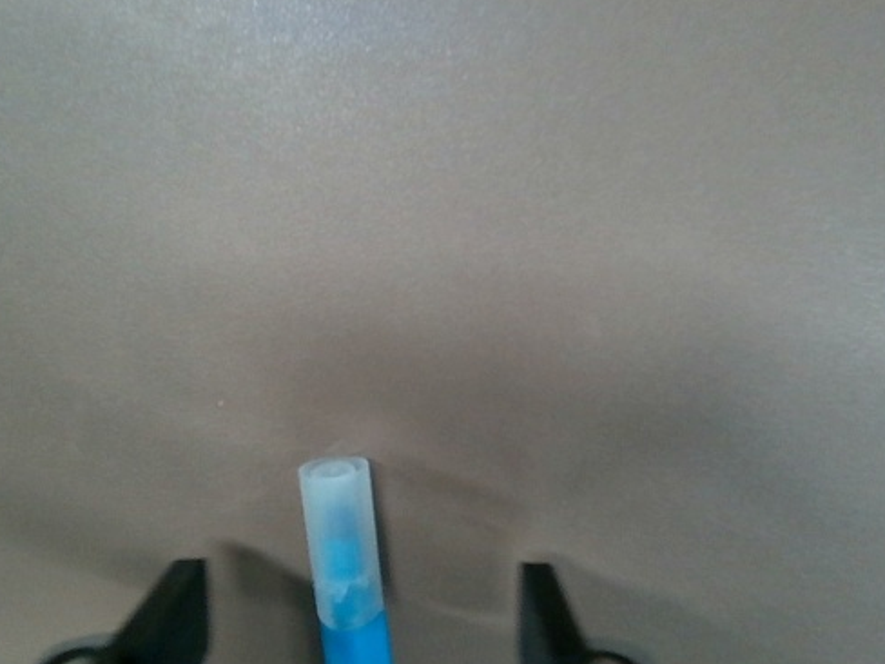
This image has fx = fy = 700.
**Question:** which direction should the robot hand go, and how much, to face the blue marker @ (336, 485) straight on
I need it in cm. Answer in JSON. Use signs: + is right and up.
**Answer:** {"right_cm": -0.7, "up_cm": 2.8}

